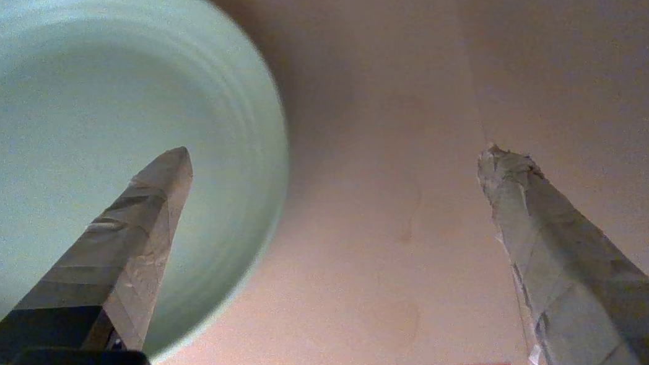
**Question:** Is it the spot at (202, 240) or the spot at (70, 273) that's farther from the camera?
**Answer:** spot at (202, 240)

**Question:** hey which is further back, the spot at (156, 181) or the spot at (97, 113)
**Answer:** spot at (97, 113)

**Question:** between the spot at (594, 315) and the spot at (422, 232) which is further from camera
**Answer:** spot at (422, 232)

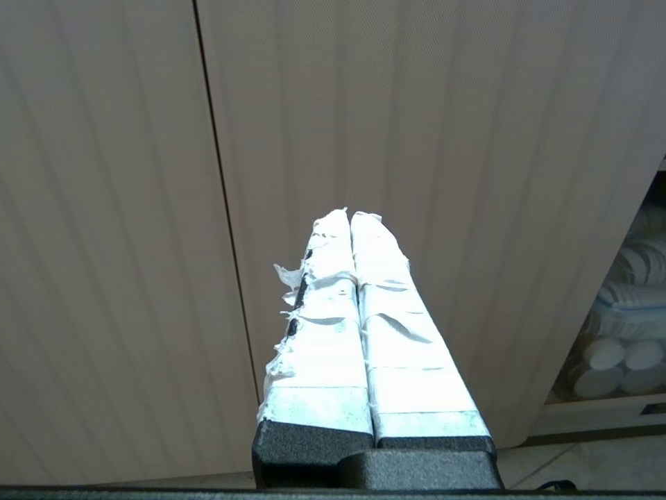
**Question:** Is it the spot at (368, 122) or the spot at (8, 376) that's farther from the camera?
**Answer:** spot at (8, 376)

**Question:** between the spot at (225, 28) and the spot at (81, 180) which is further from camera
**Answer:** spot at (81, 180)

